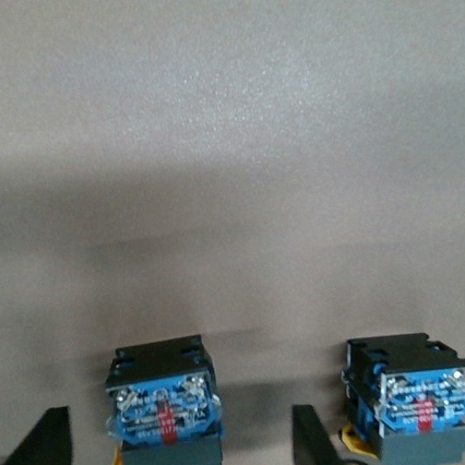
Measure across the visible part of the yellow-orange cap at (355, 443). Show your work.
Physical span ≈ 1.2 cm
Opposite edges: (343, 429), (367, 456)
Span in the image = √((367 − 343)² + (456 − 429)²) = 36 px
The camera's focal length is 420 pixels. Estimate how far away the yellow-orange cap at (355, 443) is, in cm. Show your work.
Distance from the camera = focal length × physical span / span in the image = 420 × 1.2 / 36 = 14.0 cm
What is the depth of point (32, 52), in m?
0.123
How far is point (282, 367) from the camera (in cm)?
15.6
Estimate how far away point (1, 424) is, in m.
0.150
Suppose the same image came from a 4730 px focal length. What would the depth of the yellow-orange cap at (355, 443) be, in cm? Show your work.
Distance from the camera = focal length × physical span / span in the image = 4730 × 1.2 / 36 = 157.7 cm
